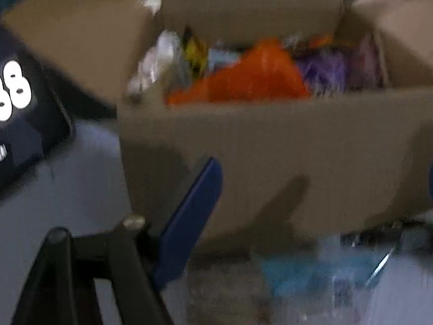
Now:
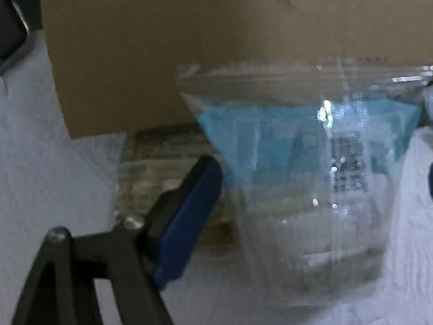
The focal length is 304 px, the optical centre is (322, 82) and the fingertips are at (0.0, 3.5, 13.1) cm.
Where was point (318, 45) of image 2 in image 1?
[329, 203]
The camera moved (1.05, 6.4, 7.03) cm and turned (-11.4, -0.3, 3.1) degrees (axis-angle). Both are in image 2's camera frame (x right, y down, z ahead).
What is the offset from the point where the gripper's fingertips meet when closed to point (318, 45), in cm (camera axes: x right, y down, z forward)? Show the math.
In image 1: (329, 203)
Lens distortion: too large to triangulate
Depth by eye ~ 15.5 cm
Right of the camera = (x - centre x) * depth / focal length = (318 - 322) * 15.5 / 304 = -0.2 cm
Down from the camera = (y - centre y) * depth / focal length = (45 - 82) * 15.5 / 304 = -1.9 cm
Offset = (right, down, depth) - fingertips = (-0.2, -1.9, 15.5) - (0.0, 3.5, 13.1) = (-0.2, -5.4, 2.4) cm
If I closed now, would that point be between the fingertips? no
